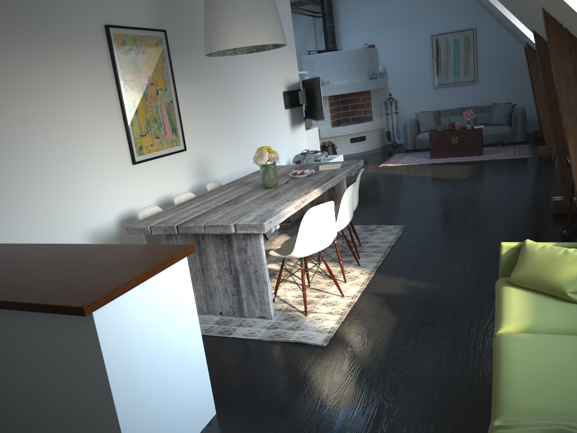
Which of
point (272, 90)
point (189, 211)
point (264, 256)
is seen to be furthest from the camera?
point (272, 90)

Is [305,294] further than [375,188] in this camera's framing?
No

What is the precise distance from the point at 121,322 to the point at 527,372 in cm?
158

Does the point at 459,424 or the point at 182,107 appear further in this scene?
the point at 182,107

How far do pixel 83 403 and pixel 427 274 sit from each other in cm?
285

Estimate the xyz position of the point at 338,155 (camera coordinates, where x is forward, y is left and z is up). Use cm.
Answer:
(790, -79, 96)

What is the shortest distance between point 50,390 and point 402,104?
1114 cm

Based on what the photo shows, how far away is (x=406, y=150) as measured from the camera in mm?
11037

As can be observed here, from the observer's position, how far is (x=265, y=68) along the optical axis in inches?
271

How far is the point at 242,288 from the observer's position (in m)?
3.65

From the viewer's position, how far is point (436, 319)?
10.9 feet

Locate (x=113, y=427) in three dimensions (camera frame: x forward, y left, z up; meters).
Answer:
(2.02, 0.71, -0.85)

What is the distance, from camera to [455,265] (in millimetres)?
4189

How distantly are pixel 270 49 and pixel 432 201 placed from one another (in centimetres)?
304

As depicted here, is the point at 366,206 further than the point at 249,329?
Yes

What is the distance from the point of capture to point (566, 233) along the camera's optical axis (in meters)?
4.42

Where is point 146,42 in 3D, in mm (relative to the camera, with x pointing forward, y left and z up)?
(4628, 1308, 1605)

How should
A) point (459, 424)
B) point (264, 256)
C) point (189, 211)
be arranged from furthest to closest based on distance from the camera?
point (189, 211), point (264, 256), point (459, 424)

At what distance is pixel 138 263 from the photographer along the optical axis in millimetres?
2261

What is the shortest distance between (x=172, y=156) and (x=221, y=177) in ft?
3.05

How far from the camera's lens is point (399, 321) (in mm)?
3357

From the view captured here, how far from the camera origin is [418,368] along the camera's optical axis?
2795 millimetres

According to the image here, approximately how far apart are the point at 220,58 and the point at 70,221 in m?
2.87
